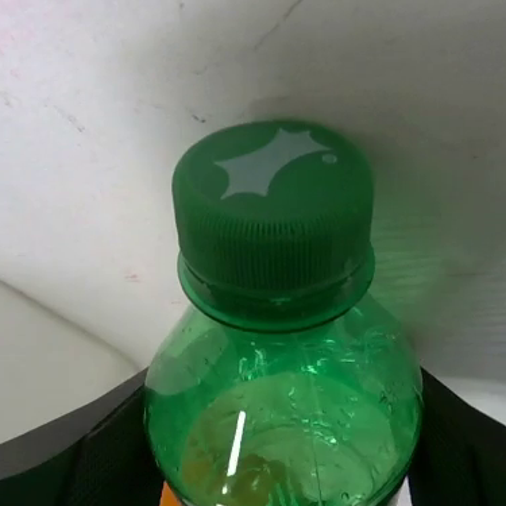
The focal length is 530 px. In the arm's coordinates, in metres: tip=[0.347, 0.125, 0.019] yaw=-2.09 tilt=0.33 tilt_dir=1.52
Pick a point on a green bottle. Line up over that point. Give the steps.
Green bottle: pixel (282, 383)
Where the gripper would land: (289, 366)
Offset right in the picture: about 0.008 m
Offset up in the picture: about 0.050 m (as if seen from straight overhead; perspective puts the point's pixel below the landing spot)
Picture right, in the arm's axes = (cos(yaw), sin(yaw)) = (cos(-2.09), sin(-2.09)) = (-0.496, -0.868)
Picture up, in the arm's axes = (-sin(yaw), cos(yaw)) = (0.868, -0.496)
Move = offset right * picture right + offset up * picture up = 0.008 * (-0.496, -0.868) + 0.050 * (0.868, -0.496) = (0.039, -0.032) m
Target = tip + move = (0.347, 0.125) + (0.039, -0.032) = (0.386, 0.093) m
Length of the move = sqrt(0.039^2 + (-0.032)^2) = 0.050 m
Already lined up (within 0.02 m)? 0.050 >= 0.02, so no
